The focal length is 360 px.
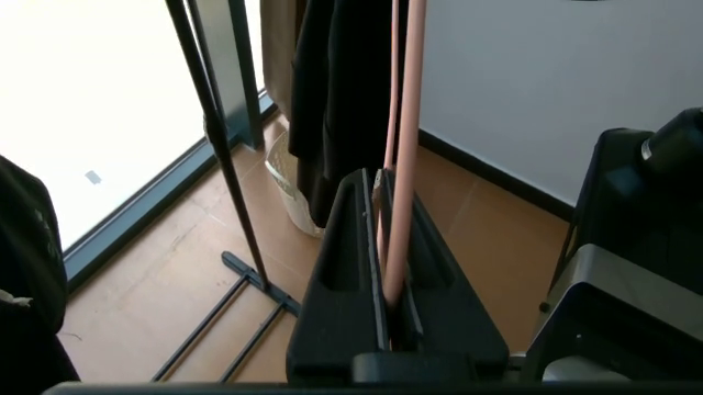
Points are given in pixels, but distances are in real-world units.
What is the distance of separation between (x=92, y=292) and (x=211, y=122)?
104.3 centimetres

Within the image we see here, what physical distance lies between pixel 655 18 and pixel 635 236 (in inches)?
34.12

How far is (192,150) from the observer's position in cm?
151.8

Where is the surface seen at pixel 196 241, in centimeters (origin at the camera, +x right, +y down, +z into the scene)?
(-57.6, 16.7, 134.5)

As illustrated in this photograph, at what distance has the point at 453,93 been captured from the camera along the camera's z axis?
143.1 cm

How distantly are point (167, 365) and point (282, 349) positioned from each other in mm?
352

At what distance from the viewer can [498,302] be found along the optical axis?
4.328ft

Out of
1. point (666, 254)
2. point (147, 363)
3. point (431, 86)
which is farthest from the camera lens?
point (431, 86)

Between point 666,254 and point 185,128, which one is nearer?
point 666,254

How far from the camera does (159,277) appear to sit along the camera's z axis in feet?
4.124

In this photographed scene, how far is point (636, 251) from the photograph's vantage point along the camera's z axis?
38.7 centimetres

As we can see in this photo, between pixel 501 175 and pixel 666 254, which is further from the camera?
pixel 501 175

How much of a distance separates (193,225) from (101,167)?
0.407m

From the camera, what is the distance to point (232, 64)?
1234 mm

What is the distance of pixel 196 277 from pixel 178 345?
0.756ft

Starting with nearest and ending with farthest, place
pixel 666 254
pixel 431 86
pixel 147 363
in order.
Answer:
pixel 666 254
pixel 147 363
pixel 431 86

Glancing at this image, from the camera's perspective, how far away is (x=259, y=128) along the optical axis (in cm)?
154.2

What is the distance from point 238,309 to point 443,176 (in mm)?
1026

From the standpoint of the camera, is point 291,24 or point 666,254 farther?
point 291,24

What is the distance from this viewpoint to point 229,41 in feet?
3.791

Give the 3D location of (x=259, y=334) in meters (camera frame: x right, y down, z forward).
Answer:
(-0.292, 0.448, 1.169)

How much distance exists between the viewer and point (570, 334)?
1.192 feet

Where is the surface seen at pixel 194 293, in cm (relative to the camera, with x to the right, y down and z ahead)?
(-53.4, 33.3, 123.7)
